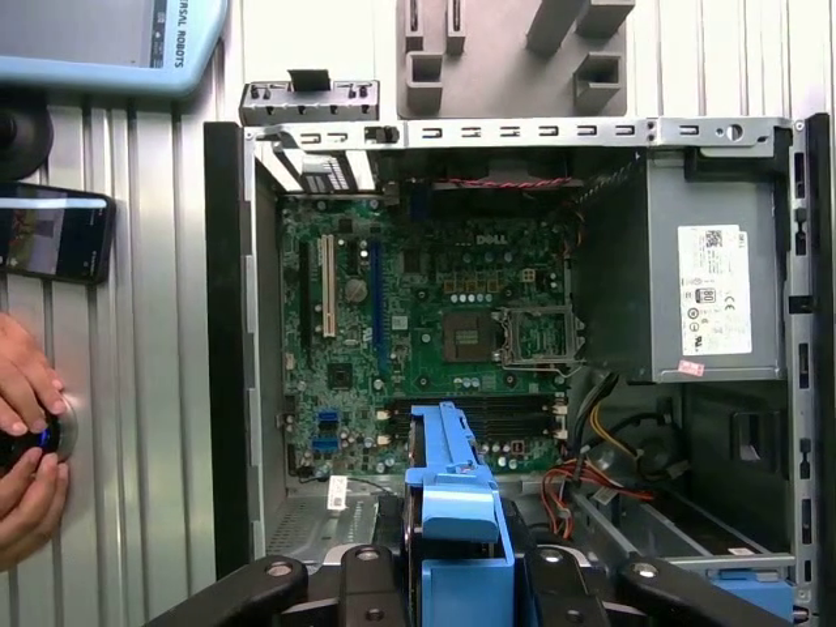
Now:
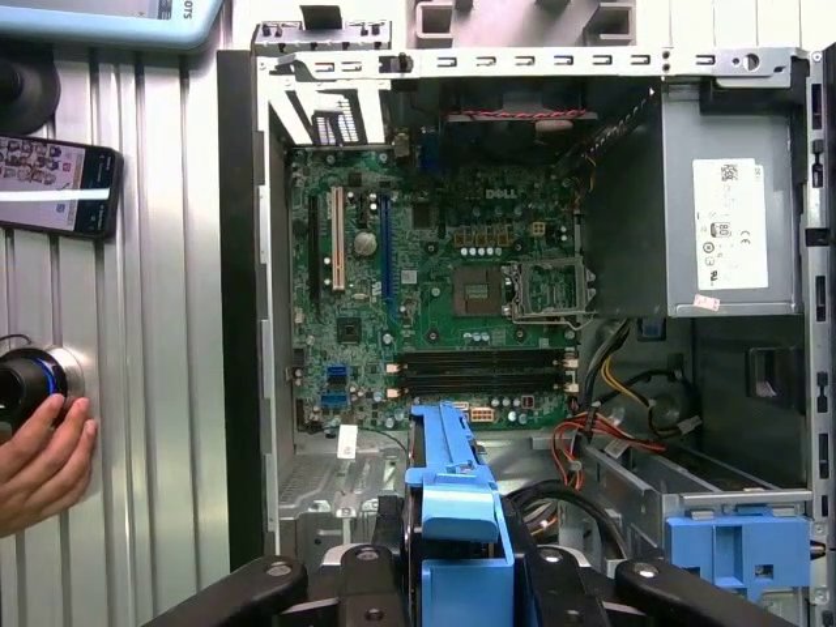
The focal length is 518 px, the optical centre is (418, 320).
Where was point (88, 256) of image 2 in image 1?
[81, 300]
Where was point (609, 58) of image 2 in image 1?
[593, 128]
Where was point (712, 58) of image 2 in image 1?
[696, 128]
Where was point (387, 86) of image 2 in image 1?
[374, 150]
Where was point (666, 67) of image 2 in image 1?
[651, 137]
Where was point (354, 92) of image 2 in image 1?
[342, 152]
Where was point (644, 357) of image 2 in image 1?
[634, 401]
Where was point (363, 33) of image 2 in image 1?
[351, 95]
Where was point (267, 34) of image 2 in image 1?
[255, 96]
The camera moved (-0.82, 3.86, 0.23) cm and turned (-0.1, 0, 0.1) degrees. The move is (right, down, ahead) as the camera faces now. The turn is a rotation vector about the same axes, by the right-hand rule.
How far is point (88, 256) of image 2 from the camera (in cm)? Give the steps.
In image 1: (81, 300)
Lens distortion: small
Corrected for the turn = (81, 300) rotated by (0.1, 0, -0.1) degrees = (81, 300)
Shift in y = 300 - 256 = 44 px
Pixels from centre = 300 - 320 = -20 px
Depth = (focal length * move down - pixels from centre * move ahead) / shift = (518 * 3.86 - (-20) * 0.23) / 44 = (1999.48 - (-4.6)) / 44 = 2004.08 / 44 = 45.5 cm
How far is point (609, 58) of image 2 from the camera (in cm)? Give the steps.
In image 1: (593, 128)
Lens distortion: small
Corrected for the turn = (593, 128) rotated by (0.1, 0, -0.1) degrees = (593, 127)
Shift in y = 127 - 58 = 69 px
Pixels from centre = 127 - 320 = -193 px
Depth = (focal length * move down - pixels from centre * move ahead) / shift = (518 * 3.86 - (-193) * 0.23) / 69 = (1999.48 - (-44.39)) / 69 = 2043.87 / 69 = 29.6 cm
